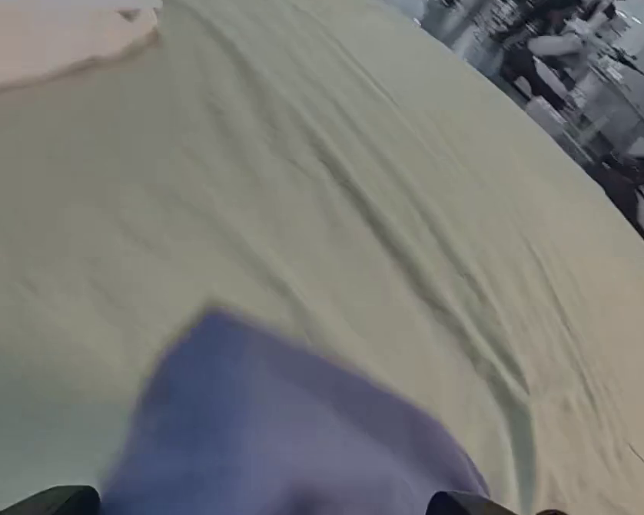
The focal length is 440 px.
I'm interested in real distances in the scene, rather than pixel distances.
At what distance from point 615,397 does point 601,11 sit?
389.8 cm

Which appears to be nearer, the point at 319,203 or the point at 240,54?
the point at 319,203

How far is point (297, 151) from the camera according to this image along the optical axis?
341mm

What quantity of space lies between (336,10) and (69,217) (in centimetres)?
61.6

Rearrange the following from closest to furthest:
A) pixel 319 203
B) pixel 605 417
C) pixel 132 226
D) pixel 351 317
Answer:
pixel 132 226 → pixel 351 317 → pixel 319 203 → pixel 605 417

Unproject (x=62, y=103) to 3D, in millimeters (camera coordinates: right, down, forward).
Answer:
(-171, -110, 250)

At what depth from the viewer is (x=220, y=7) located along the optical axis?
1.497 ft

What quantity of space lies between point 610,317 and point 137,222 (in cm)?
58.6

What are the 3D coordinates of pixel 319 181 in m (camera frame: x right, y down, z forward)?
(-0.001, -0.058, 0.331)

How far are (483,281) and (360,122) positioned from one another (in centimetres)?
19.4

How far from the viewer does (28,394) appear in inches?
5.79

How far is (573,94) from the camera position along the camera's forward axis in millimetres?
3588

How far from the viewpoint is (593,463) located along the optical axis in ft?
1.05

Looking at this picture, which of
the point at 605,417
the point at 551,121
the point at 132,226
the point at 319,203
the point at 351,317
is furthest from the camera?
the point at 551,121

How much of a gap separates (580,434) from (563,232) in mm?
333

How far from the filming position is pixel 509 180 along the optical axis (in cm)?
56.6

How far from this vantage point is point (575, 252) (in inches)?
22.12

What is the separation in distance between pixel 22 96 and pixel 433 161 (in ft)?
1.27

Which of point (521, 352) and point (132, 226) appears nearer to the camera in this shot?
point (132, 226)

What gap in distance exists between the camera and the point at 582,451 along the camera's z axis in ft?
1.04

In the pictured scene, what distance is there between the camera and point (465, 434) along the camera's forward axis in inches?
10.19

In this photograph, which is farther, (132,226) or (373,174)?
(373,174)

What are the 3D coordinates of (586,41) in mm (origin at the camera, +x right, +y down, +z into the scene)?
(2328, -1920, 3099)
